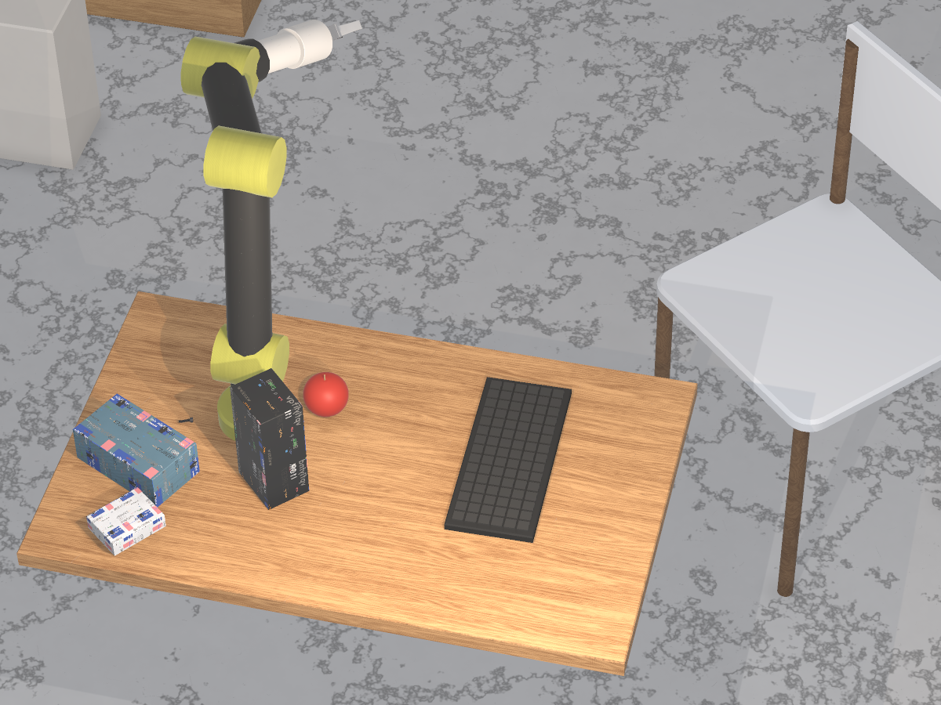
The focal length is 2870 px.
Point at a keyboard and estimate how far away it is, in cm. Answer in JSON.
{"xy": [508, 460], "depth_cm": 419.9}
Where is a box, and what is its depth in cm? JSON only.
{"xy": [125, 521], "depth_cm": 411.3}
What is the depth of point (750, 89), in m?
6.060
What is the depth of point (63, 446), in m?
5.368
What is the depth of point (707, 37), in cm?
618.3
